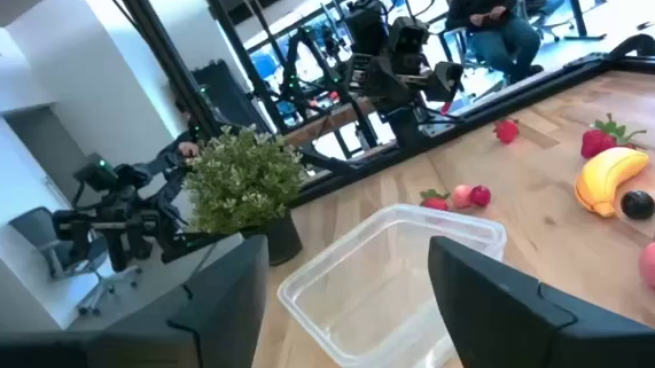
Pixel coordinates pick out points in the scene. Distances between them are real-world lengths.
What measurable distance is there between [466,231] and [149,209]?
2.298 ft

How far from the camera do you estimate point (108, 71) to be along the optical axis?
12.286ft

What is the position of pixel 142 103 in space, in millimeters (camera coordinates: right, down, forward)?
(-1899, -825, 3814)

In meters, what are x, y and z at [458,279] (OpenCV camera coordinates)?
(0.031, 0.023, 0.090)

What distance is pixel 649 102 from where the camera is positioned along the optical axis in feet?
1.647

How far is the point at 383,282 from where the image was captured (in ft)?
1.375

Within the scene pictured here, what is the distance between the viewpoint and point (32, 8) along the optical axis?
3.608 metres

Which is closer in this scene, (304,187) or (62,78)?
(304,187)

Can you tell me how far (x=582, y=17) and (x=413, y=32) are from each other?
402.7 centimetres

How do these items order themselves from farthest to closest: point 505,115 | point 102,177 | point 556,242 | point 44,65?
point 44,65
point 102,177
point 505,115
point 556,242

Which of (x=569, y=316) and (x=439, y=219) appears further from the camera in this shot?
(x=439, y=219)

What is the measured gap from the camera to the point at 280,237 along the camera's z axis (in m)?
0.572

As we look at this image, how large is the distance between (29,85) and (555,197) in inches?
186.21

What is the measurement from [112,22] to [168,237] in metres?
3.782

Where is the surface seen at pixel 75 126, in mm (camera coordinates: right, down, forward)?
(-2701, -614, 3945)

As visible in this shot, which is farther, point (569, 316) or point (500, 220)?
point (500, 220)

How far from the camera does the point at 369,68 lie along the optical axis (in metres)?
0.546

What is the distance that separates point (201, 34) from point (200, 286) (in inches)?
169.67

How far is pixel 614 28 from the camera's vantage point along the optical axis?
11.097ft

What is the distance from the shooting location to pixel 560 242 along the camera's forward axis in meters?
0.350

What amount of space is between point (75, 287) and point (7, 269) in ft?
1.724

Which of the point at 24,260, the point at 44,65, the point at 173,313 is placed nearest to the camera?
the point at 173,313

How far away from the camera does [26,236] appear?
300.5 centimetres
